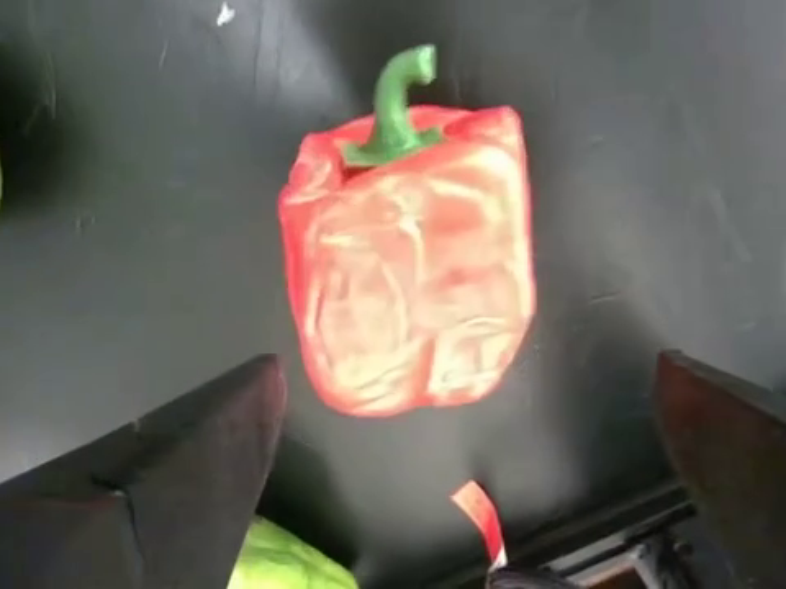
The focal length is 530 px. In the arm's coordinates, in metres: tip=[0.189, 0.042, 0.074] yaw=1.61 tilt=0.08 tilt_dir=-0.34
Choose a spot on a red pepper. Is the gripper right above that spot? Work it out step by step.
Red pepper: pixel (408, 262)
Going straight down, the gripper lands at: (476, 337)
Error right in the image ≈ -0.015 m
Error up in the image ≈ 0.020 m
Image right, in the arm's axes = (cos(yaw), sin(yaw)) = (cos(1.61), sin(1.61)) = (-0.039, 0.999)
Image up, in the arm's axes = (-sin(yaw), cos(yaw)) = (-0.999, -0.039)
Move = error right × image right + error up × image up = -0.015 × (-0.039, 0.999) + 0.020 × (-0.999, -0.039) = (-0.019, -0.016) m
Target = tip + move = (0.189, 0.042) + (-0.019, -0.016) = (0.170, 0.026) m
Length of the move = √((-0.019)² + (-0.016)²) = 0.025 m
Lined up (within 0.02 m)? 0.025 ≥ 0.02, so no
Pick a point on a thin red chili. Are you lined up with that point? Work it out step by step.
Thin red chili: pixel (478, 521)
Going straight down, the gripper lands at: (476, 337)
Error right in the image ≈ 0.009 m
Error up in the image ≈ -0.126 m
Image right, in the arm's axes = (cos(yaw), sin(yaw)) = (cos(1.61), sin(1.61)) = (-0.039, 0.999)
Image up, in the arm's axes = (-sin(yaw), cos(yaw)) = (-0.999, -0.039)
Move = error right × image right + error up × image up = 0.009 × (-0.039, 0.999) + (-0.126) × (-0.999, -0.039) = (0.126, 0.014) m
Target = tip + move = (0.189, 0.042) + (0.126, 0.014) = (0.315, 0.056) m
Length of the move = √(0.126² + 0.014²) = 0.127 m
Lined up (within 0.02 m)? 0.127 ≥ 0.02, so no
